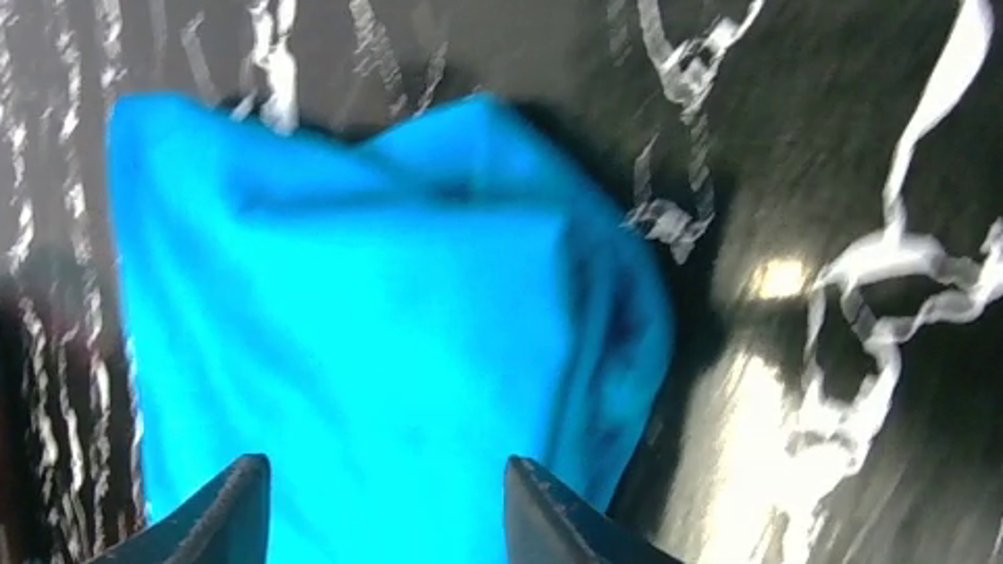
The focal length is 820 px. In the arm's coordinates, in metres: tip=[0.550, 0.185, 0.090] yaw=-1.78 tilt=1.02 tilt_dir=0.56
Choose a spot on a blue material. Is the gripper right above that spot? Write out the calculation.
Blue material: pixel (400, 311)
Spot straight below the gripper: (526, 429)
Gap right in the image ≈ -0.041 m
Gap up in the image ≈ 0.022 m
Image right, in the arm's axes = (cos(yaw), sin(yaw)) = (cos(-1.78), sin(-1.78)) = (-0.208, -0.978)
Image up, in the arm's axes = (-sin(yaw), cos(yaw)) = (0.978, -0.208)
Move = gap right × image right + gap up × image up = -0.041 × (-0.208, -0.978) + 0.022 × (0.978, -0.208) = (0.030, 0.036) m
Goal = tip + move = (0.550, 0.185) + (0.030, 0.036) = (0.580, 0.221) m
Length of the move = √(0.030² + 0.036²) = 0.047 m
Lined up (within 0.02 m)? 0.047 ≥ 0.02, so no
